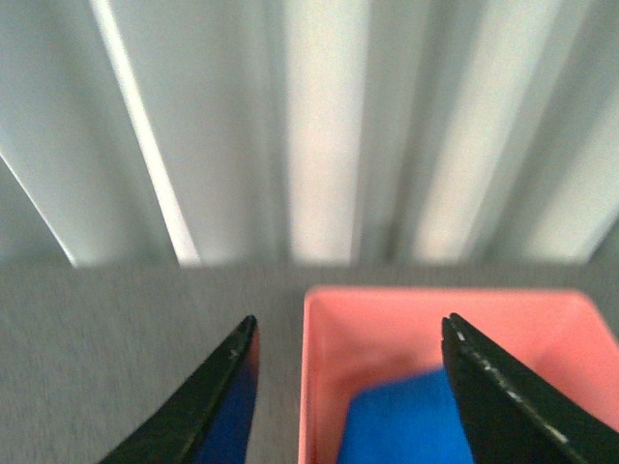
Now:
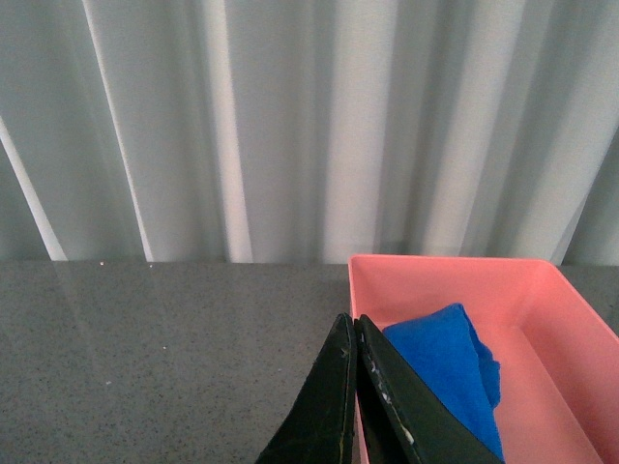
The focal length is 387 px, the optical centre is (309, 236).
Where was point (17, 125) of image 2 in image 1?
out of view
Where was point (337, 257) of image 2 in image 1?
[307, 254]
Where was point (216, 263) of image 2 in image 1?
[155, 268]
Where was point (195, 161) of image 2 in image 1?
[107, 143]
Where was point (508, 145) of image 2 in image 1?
[539, 114]
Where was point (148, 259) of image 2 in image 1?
[71, 264]
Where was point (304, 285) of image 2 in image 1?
[262, 300]
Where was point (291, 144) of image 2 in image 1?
[231, 120]
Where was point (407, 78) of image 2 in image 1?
[395, 19]
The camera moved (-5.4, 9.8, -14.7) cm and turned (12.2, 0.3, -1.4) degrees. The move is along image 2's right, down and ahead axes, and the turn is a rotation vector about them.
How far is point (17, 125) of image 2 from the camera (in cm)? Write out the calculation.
Same point in image 1: out of view, so can't triangulate
Depth by eye ≈ 51.9 cm
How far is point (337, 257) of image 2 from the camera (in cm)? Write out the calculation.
Same point in image 1: (307, 254)
Lens distortion: small
With the camera's turn undone = (307, 254) rotated by (-12.2, -0.3, 1.4) degrees = (303, 339)
Disparity in y = 339 − 257 = 82 px
Pixels from centre = 339 − 236 = 103 px
Depth = (focal length × move down − pixels from centre × move ahead) / disparity = (387 × 9.8 − 103 × (-14.7)) / 82 = (3792.6 − (-1514.1)) / 82 = 5306.7 / 82 = 64.7 cm
